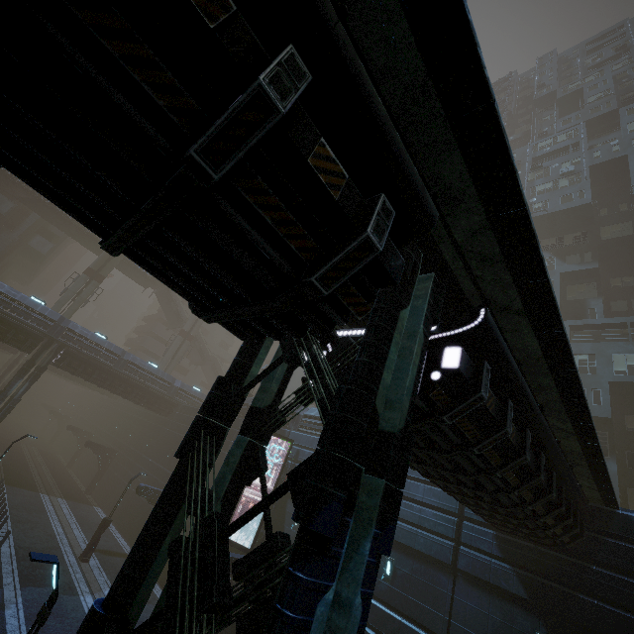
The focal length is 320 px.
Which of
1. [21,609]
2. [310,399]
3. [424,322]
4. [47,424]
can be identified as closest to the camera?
[424,322]

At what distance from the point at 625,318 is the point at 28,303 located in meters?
50.5

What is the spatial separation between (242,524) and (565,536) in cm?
1154

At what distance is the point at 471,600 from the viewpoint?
11898 millimetres

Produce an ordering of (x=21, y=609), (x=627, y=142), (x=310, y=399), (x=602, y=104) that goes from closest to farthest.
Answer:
(x=310, y=399)
(x=21, y=609)
(x=627, y=142)
(x=602, y=104)

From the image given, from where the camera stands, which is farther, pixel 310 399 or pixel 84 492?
pixel 84 492

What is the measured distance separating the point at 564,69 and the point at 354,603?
7768cm

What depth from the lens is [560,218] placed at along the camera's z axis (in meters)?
33.9

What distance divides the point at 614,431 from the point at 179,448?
33.3 metres

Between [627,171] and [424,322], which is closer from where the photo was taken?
[424,322]

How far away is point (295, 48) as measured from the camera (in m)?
2.41

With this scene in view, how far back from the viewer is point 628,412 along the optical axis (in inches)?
1038

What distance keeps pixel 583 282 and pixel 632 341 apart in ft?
25.9

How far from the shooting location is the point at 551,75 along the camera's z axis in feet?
168

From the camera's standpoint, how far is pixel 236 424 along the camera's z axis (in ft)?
88.0

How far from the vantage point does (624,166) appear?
33.2m

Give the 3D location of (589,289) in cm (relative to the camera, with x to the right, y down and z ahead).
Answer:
(2686, -268, 3120)

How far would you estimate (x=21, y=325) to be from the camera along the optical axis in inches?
1126

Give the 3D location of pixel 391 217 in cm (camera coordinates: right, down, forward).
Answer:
(72, -96, 305)

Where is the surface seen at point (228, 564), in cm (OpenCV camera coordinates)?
(-91, 254, 325)

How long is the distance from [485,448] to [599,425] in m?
27.9

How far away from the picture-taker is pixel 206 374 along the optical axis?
2186 inches

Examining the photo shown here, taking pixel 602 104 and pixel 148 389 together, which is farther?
pixel 602 104
